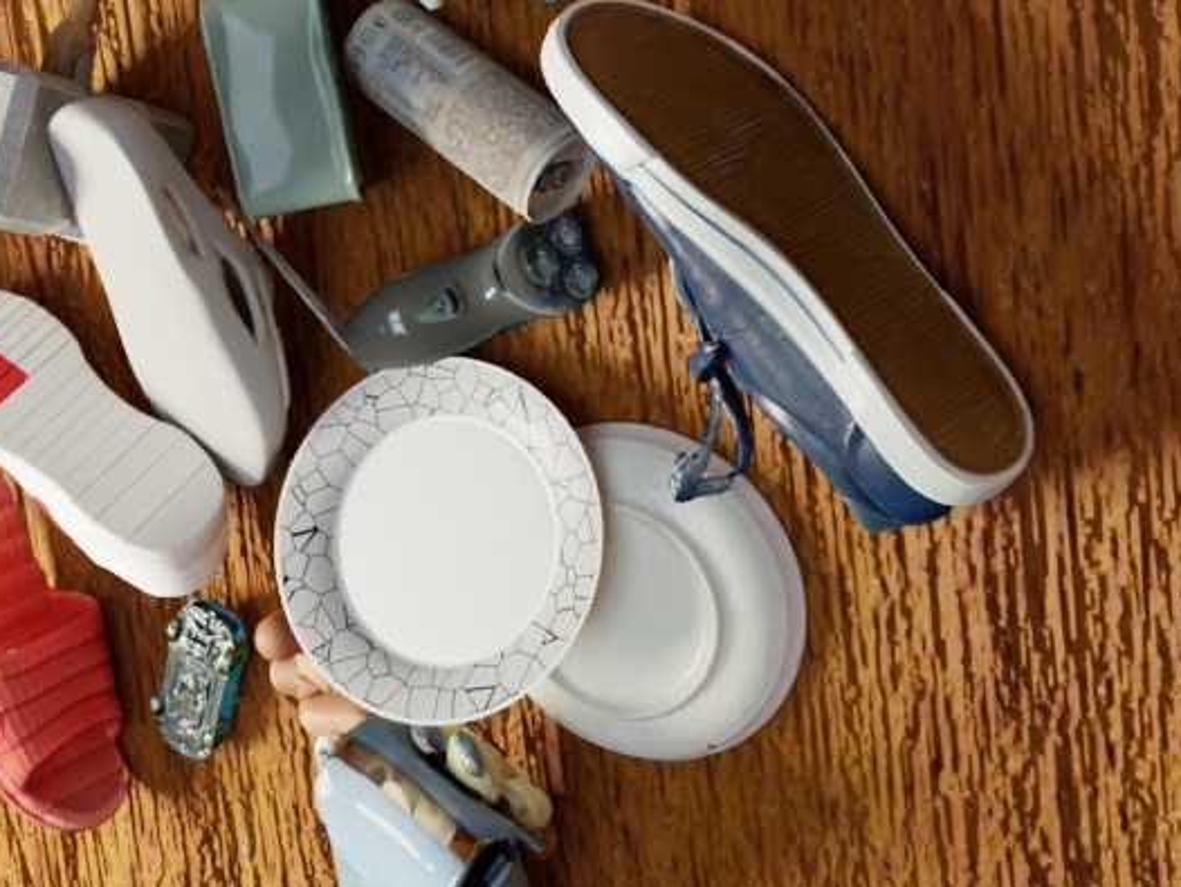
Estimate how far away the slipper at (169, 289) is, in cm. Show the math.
Edge pixels: (103, 93), (254, 486)
Actual span parallel to the image plane ≈ 22.5 cm
Apparent span = √((254 - 103)² + (486 - 93)²) = 421 px
Focal length ≈ 2060 px
Distance from the camera = focal length · actual span / apparent span = 2060 · 22.5 / 421 = 110.1 cm
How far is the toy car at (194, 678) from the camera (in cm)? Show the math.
Edge pixels: (218, 602), (181, 755)
Actual span parallel to the image plane ≈ 9.4 cm
Apparent span = √((218 - 181)² + (755 - 602)²) = 157 px
Distance from the camera = focal length · actual span / apparent span = 2060 · 9.4 / 157 = 123.3 cm
